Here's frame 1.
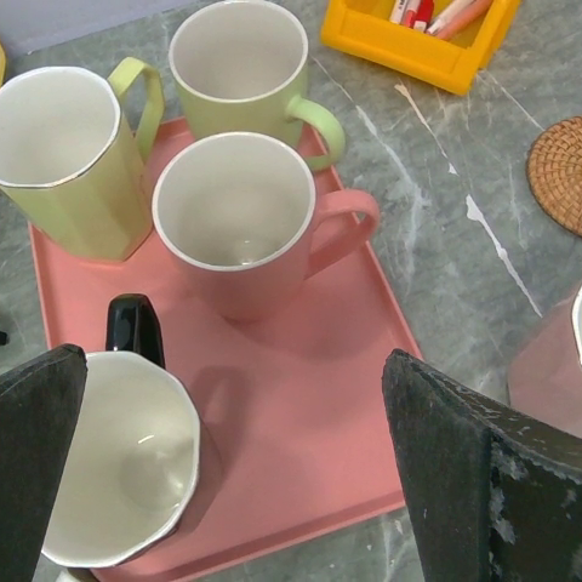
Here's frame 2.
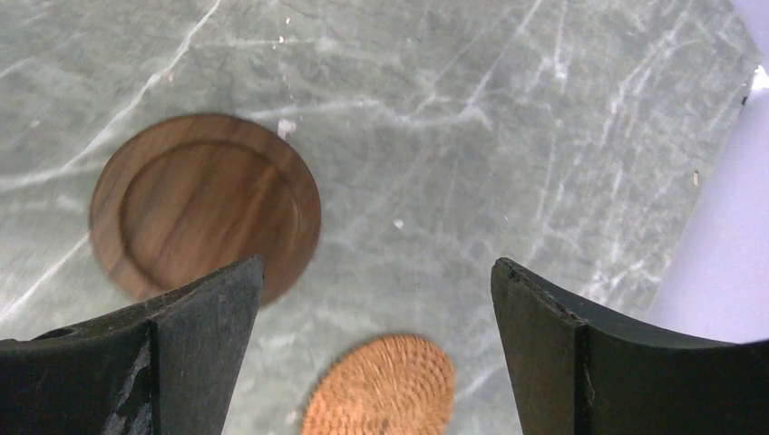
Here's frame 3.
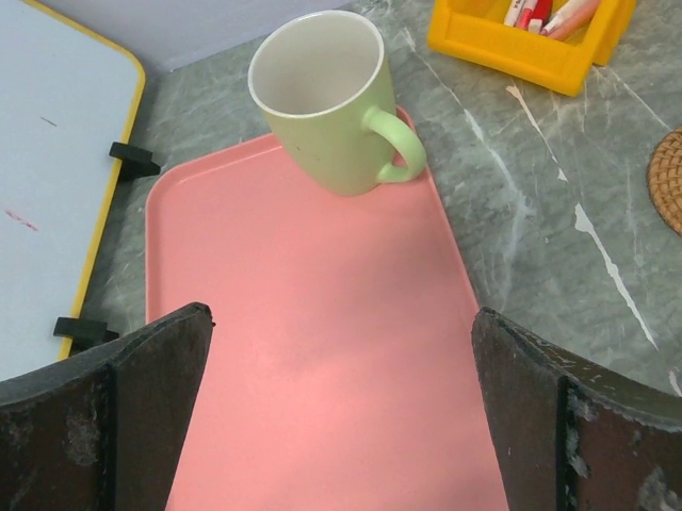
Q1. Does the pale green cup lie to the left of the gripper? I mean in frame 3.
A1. Yes

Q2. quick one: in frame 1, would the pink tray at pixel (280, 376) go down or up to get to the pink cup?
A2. Up

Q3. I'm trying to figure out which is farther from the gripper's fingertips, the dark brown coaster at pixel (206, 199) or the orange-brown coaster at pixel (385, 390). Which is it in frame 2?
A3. The orange-brown coaster

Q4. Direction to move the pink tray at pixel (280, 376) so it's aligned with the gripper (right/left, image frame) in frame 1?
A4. Left

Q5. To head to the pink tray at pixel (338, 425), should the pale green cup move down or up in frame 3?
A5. Down

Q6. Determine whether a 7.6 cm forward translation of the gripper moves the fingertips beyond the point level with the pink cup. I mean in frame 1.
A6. No

